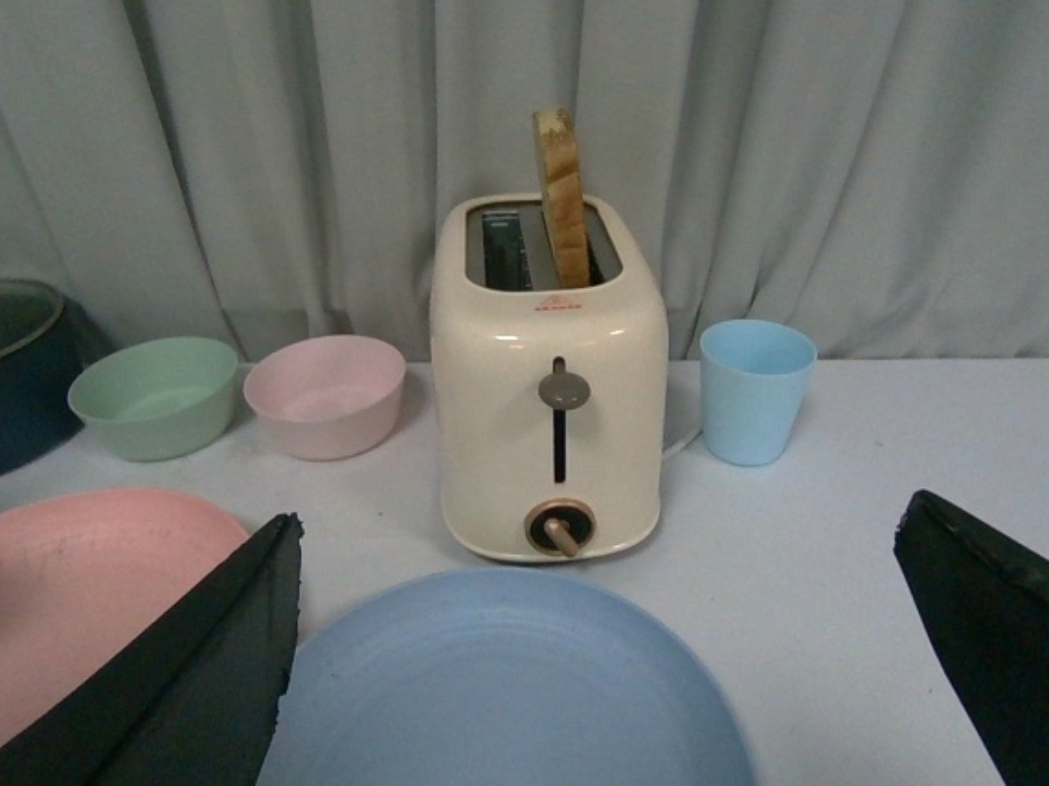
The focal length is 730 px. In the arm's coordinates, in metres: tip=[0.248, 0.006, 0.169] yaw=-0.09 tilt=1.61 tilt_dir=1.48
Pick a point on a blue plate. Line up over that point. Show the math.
Blue plate: at (502, 685)
Going straight down, the gripper lands: below the picture
Gap right in the picture ≈ -0.021 m
Gap up in the picture ≈ 0.163 m
Picture right, in the arm's axes = (cos(yaw), sin(yaw)) = (cos(-0.09), sin(-0.09)) = (0.996, -0.090)
Picture up, in the arm's axes = (-sin(yaw), cos(yaw)) = (0.090, 0.996)
Move = gap right * picture right + gap up * picture up = -0.021 * (0.996, -0.090) + 0.163 * (0.090, 0.996) = (-0.006, 0.164) m
New position = tip + move = (0.248, 0.006) + (-0.006, 0.164) = (0.242, 0.170) m
Distance to move = sqrt((-0.006)^2 + 0.164^2) = 0.164 m
Lined up before the move (within 0.02 m)? 0.164 >= 0.02, so no
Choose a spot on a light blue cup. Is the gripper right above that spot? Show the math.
Light blue cup: at (754, 390)
Going straight down, the gripper lands: below the picture
Gap right in the picture ≈ 0.139 m
Gap up in the picture ≈ 0.325 m
Picture right, in the arm's axes = (cos(yaw), sin(yaw)) = (cos(-0.09), sin(-0.09)) = (0.996, -0.090)
Picture up, in the arm's axes = (-sin(yaw), cos(yaw)) = (0.090, 0.996)
Move = gap right * picture right + gap up * picture up = 0.139 * (0.996, -0.090) + 0.325 * (0.090, 0.996) = (0.168, 0.311) m
New position = tip + move = (0.248, 0.006) + (0.168, 0.311) = (0.416, 0.317) m
Distance to move = sqrt(0.168^2 + 0.311^2) = 0.353 m
Lined up (within 0.02 m)? 0.353 >= 0.02, so no
